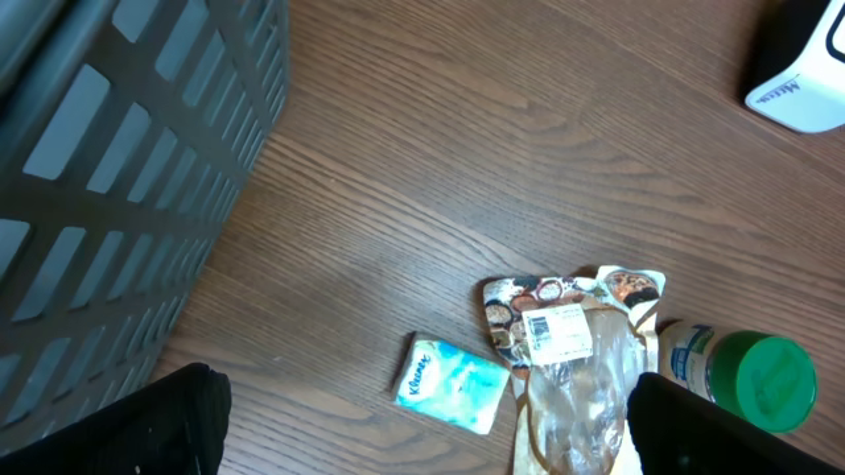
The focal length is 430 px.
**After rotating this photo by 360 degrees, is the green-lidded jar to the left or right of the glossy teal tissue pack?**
right

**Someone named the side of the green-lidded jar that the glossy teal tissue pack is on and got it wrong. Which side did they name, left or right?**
right

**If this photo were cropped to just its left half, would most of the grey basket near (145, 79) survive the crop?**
yes

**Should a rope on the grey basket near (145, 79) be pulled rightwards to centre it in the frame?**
yes

